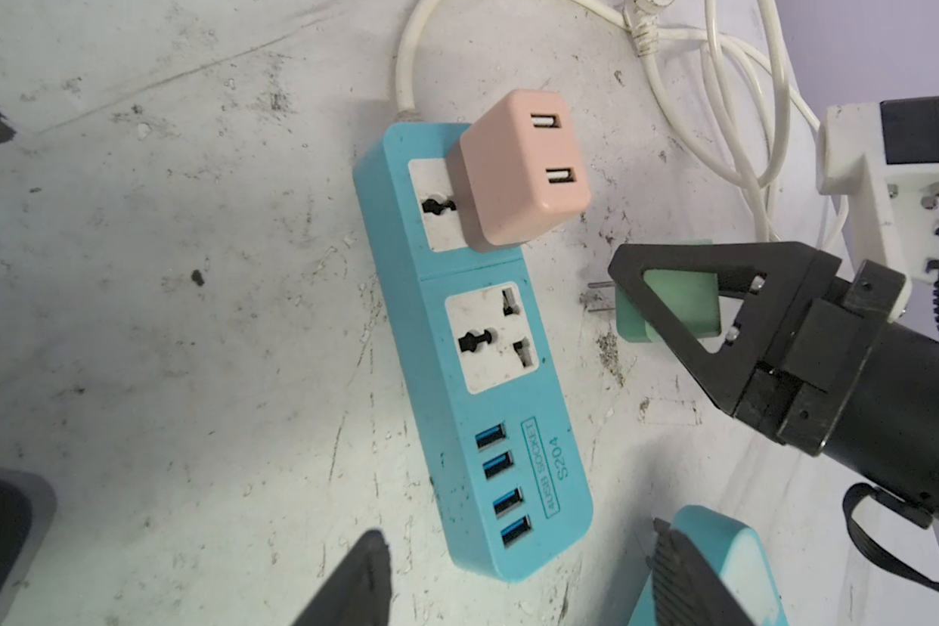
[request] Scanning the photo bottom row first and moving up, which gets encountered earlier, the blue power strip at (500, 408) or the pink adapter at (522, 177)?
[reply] the blue power strip
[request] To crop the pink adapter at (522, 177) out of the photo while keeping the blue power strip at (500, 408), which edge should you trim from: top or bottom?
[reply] top
